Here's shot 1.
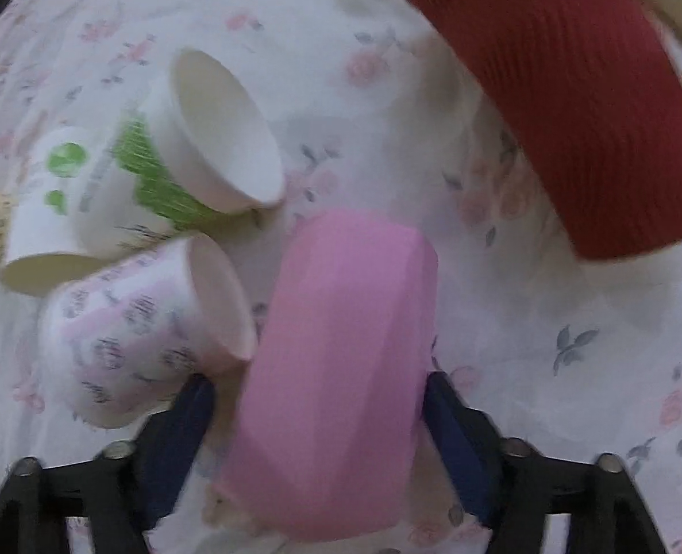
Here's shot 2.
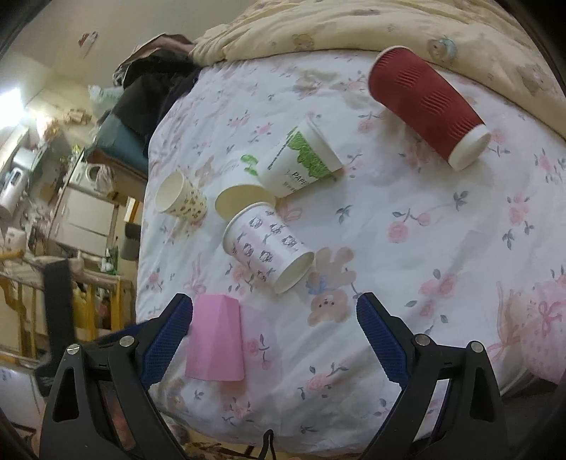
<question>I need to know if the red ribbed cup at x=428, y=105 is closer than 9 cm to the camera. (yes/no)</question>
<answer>No</answer>
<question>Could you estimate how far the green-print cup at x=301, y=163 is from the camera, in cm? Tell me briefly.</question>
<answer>It's roughly 20.8 cm from the lens.</answer>
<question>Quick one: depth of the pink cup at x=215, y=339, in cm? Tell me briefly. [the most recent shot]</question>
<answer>Depth: 19.7 cm.</answer>
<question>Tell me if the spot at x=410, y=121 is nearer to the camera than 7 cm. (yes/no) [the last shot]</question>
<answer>No</answer>
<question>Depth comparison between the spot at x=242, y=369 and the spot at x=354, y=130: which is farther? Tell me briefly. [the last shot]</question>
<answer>The spot at x=354, y=130 is the farther one.</answer>
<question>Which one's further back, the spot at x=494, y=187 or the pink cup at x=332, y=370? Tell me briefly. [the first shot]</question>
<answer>Looks like the spot at x=494, y=187.</answer>
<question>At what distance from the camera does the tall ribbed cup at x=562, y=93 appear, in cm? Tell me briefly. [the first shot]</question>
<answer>Estimated at 7.5 cm.</answer>
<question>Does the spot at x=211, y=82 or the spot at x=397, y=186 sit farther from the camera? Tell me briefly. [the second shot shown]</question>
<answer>Probably the spot at x=211, y=82.</answer>
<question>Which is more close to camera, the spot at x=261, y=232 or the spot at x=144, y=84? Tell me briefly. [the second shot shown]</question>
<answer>The spot at x=261, y=232 sits closer.</answer>
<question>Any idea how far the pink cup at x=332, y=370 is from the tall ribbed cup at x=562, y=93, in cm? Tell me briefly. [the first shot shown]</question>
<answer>Close to 10.1 cm.</answer>
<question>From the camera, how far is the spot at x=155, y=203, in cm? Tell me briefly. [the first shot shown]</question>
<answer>10.8 cm.</answer>
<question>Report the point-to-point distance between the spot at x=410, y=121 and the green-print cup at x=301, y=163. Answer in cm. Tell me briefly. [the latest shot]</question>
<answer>It comes to 12.8 cm.</answer>
